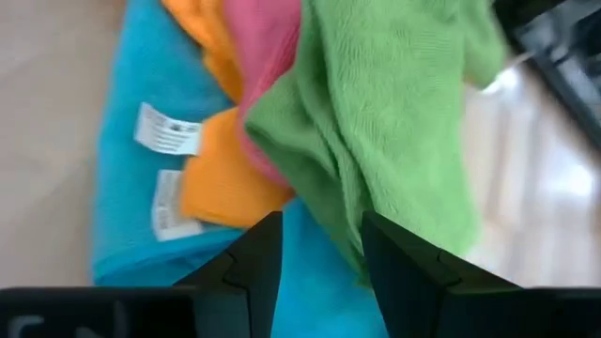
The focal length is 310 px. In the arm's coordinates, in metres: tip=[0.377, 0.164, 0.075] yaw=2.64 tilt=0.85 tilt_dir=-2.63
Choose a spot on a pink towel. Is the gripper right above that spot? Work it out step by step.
Pink towel: pixel (261, 20)
Where the gripper would land: (240, 244)
Error right in the image ≈ -0.017 m (measured in the arm's xy plane; from this camera angle, the point appears right of the landing spot)
Error up in the image ≈ 0.108 m
Image right, in the arm's axes = (cos(yaw), sin(yaw)) = (cos(2.64), sin(2.64)) = (-0.877, 0.481)
Image up, in the arm's axes = (-sin(yaw), cos(yaw)) = (-0.481, -0.877)
Move = error right · image right + error up · image up = -0.017 · (-0.877, 0.481) + 0.108 · (-0.481, -0.877) = (-0.037, -0.103) m
Target = tip + move = (0.377, 0.164) + (-0.037, -0.103) = (0.340, 0.061) m
Length of the move = √((-0.037)² + (-0.103)²) = 0.109 m
Lined up (within 0.02 m)? 0.109 ≥ 0.02, so no
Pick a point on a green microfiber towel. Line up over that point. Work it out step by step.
Green microfiber towel: pixel (353, 120)
Where the gripper would land: (240, 244)
Error right in the image ≈ 0.015 m
Error up in the image ≈ 0.045 m
Image right, in the arm's axes = (cos(yaw), sin(yaw)) = (cos(2.64), sin(2.64)) = (-0.877, 0.481)
Image up, in the arm's axes = (-sin(yaw), cos(yaw)) = (-0.481, -0.877)
Move = error right · image right + error up · image up = 0.015 · (-0.877, 0.481) + 0.045 · (-0.481, -0.877) = (-0.035, -0.032) m
Target = tip + move = (0.377, 0.164) + (-0.035, -0.032) = (0.342, 0.132) m
Length of the move = √((-0.035)² + (-0.032)²) = 0.047 m
Lined up before moving (within 0.02 m)? 0.047 ≥ 0.02, so no
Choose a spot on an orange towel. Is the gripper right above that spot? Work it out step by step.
Orange towel: pixel (230, 195)
Where the gripper would land: (240, 244)
Error right in the image ≈ -0.016 m
Error up in the image ≈ 0.021 m
Image right, in the arm's axes = (cos(yaw), sin(yaw)) = (cos(2.64), sin(2.64)) = (-0.877, 0.481)
Image up, in the arm's axes = (-sin(yaw), cos(yaw)) = (-0.481, -0.877)
Move = error right · image right + error up · image up = -0.016 · (-0.877, 0.481) + 0.021 · (-0.481, -0.877) = (0.004, -0.026) m
Target = tip + move = (0.377, 0.164) + (0.004, -0.026) = (0.381, 0.138) m
Length of the move = √(0.004² + (-0.026)²) = 0.026 m
Lined up (within 0.02 m)? 0.026 ≥ 0.02, so no
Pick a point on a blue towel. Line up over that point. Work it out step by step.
Blue towel: pixel (161, 78)
Where the gripper would land: (240, 244)
Error right in the image ≈ -0.057 m
Error up in the image ≈ 0.082 m
Image right, in the arm's axes = (cos(yaw), sin(yaw)) = (cos(2.64), sin(2.64)) = (-0.877, 0.481)
Image up, in the arm's axes = (-sin(yaw), cos(yaw)) = (-0.481, -0.877)
Move = error right · image right + error up · image up = -0.057 · (-0.877, 0.481) + 0.082 · (-0.481, -0.877) = (0.011, -0.099) m
Target = tip + move = (0.377, 0.164) + (0.011, -0.099) = (0.388, 0.065) m
Length of the move = √(0.011² + (-0.099)²) = 0.100 m
Lined up before moving (within 0.02 m)? 0.100 ≥ 0.02, so no
